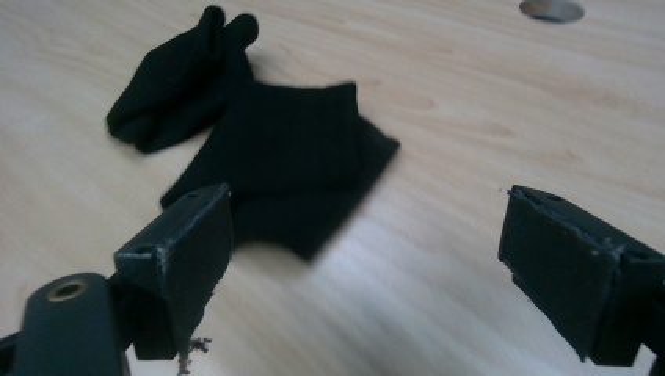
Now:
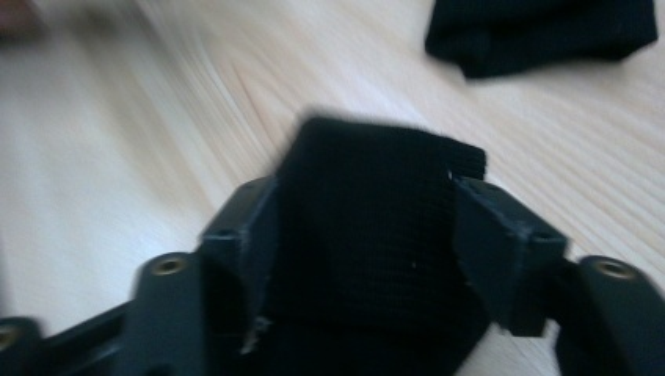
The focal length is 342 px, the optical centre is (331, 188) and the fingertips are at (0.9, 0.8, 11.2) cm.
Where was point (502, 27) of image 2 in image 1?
[160, 112]
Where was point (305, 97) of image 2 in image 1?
out of view
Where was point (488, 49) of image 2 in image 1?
[151, 128]
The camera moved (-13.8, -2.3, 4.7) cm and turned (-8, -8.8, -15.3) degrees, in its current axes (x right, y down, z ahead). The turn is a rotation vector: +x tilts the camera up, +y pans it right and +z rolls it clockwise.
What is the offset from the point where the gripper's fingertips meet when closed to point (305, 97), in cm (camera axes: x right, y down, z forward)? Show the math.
In image 1: out of view, so can't triangulate
Depth by eye ≈ 17.1 cm
Right of the camera = (x − centre x) × depth ÷ focal length = (305 − 331) × 17.1 ÷ 342 = -1.3 cm
Down from the camera = (y − centre y) × depth ÷ focal length = (97 − 188) × 17.1 ÷ 342 = -4.6 cm
From the fingertips = (right, down, depth) − fingertips = (-1.3, -4.6, 17.1) − (0.9, 0.8, 11.2) = (-2.2, -5.4, 5.9) cm
Between the fingers? no
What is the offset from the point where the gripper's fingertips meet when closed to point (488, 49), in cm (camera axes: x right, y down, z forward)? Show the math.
In image 1: (151, 128)
Lens distortion: small
Without the rotation = (151, 128) rotated by (8, 8.8, 15.3) degrees = (234, 45)
Shift in x = 234 − 488 = -254 px
Pixels from centre = 234 − 331 = -97 px
Depth = (focal length × move right − pixels from centre × move ahead) ÷ shift = (342 × (-13.8) − (-97) × 4.7) ÷ (-254) = (-4719.6 − (-455.9)) ÷ (-254) = -4263.7 ÷ (-254) = 16.8 cm
Right of the camera = (x − centre x) × depth ÷ focal length = (488 − 331) × 16.8 ÷ 342 = 7.7 cm
Down from the camera = (y − centre y) × depth ÷ focal length = (49 − 188) × 16.8 ÷ 342 = -6.8 cm
From the fingertips = (right, down, depth) − fingertips = (7.7, -6.8, 16.8) − (0.9, 0.8, 11.2) = (6.8, -7.6, 5.6) cm
Between the fingers? no
